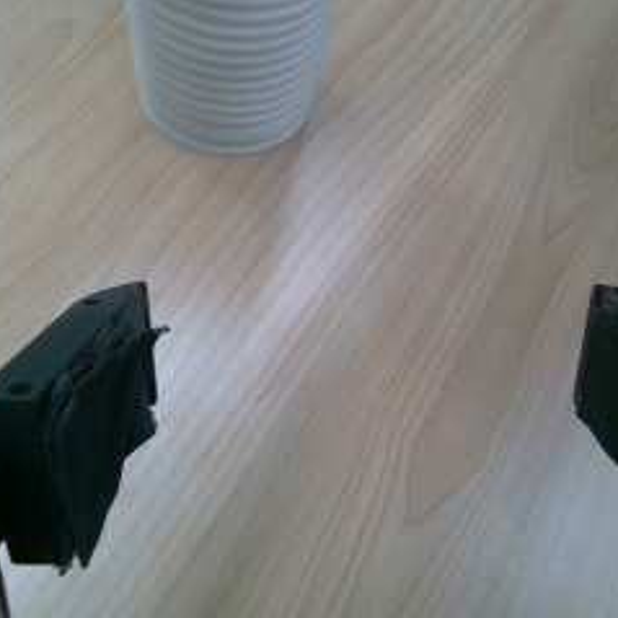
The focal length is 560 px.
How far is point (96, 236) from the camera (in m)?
0.194
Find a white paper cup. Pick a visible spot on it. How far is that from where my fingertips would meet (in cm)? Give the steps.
Where the fingertips would meet: pixel (361, 340), depth ~ 11.2 cm
White paper cup: pixel (228, 50), depth ~ 17.7 cm
Ahead = object depth - fingertip depth = 17.7 - 11.2 = 6.5 cm
Right of the fingertips ~ -3.6 cm
Down from the fingertips ~ -8.8 cm
Distance = sqrt(ahead**2 + right**2 + down**2) = sqrt(6.5**2 + (-3.6)**2 + (-8.8)**2) = 11.5 cm
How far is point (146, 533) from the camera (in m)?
0.154
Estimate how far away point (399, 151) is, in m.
0.234
